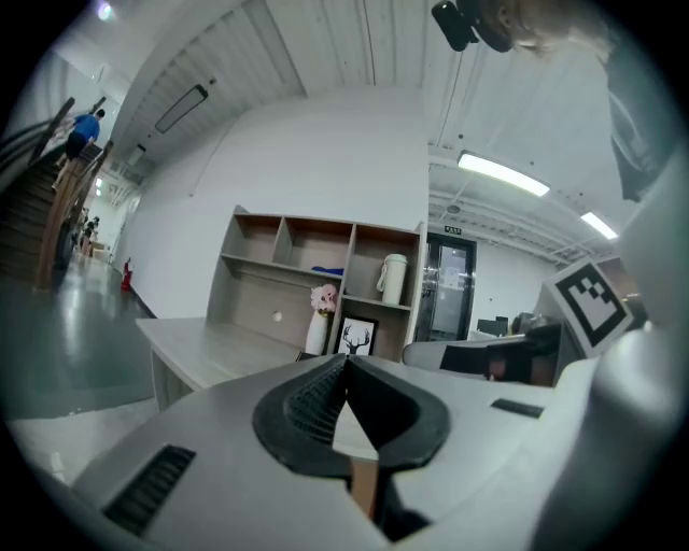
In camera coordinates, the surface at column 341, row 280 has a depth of 23.5 in.
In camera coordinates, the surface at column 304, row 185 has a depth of 33.4 in.
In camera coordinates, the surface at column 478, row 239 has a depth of 115.2 in.
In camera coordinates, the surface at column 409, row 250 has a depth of 26.5 in.
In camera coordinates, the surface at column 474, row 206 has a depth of 84.7 in.
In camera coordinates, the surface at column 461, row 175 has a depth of 69.6 in.
